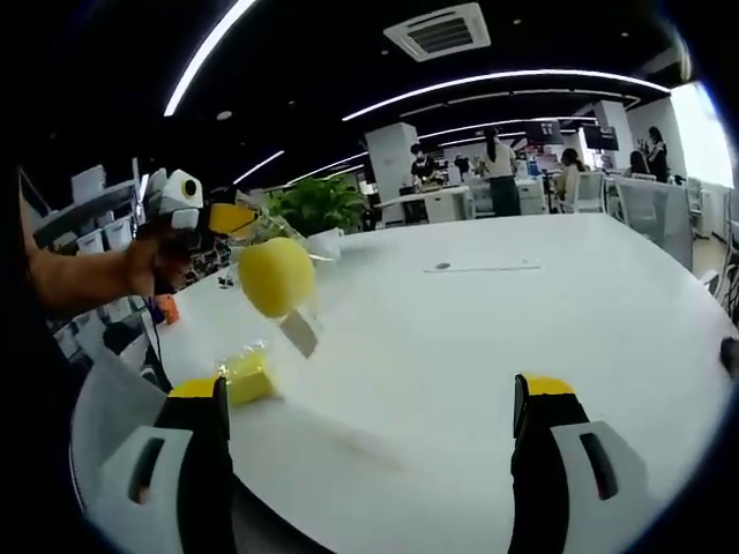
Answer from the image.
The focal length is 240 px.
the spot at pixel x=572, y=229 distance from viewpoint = 65.1 centimetres
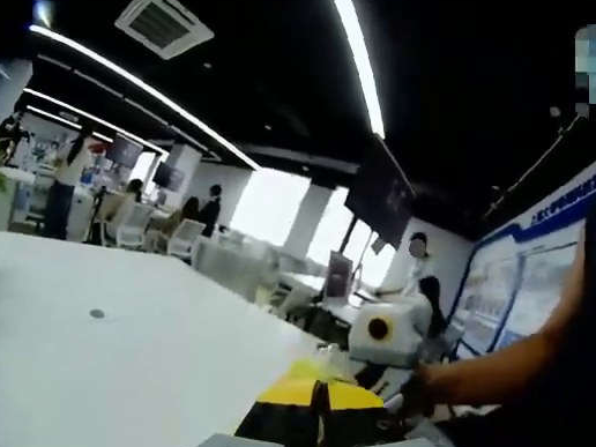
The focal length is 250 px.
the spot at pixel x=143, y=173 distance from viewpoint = 527.0 centimetres
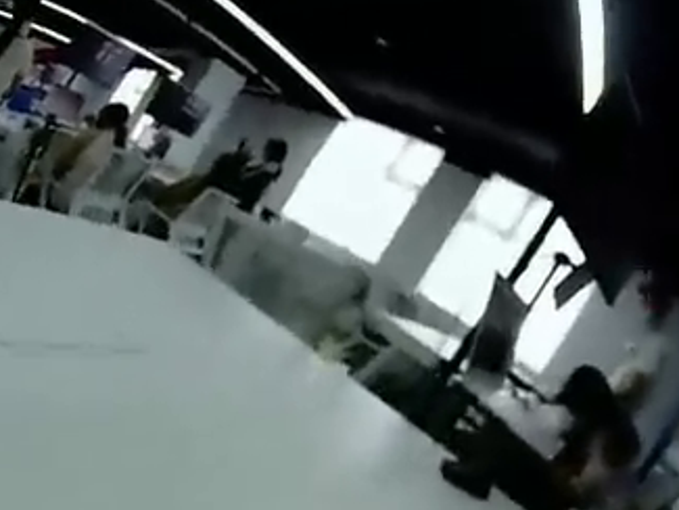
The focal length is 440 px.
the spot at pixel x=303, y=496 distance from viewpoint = 38.8 centimetres
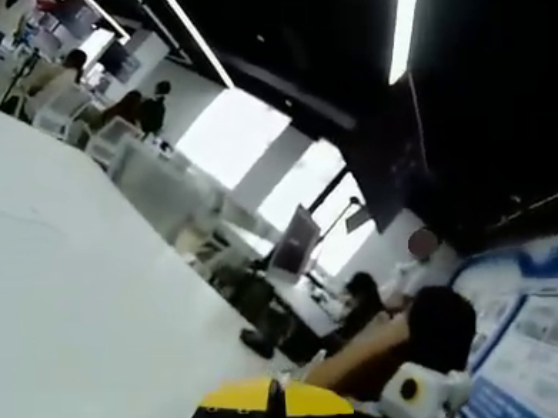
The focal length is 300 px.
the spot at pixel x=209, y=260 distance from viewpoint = 213.4 centimetres
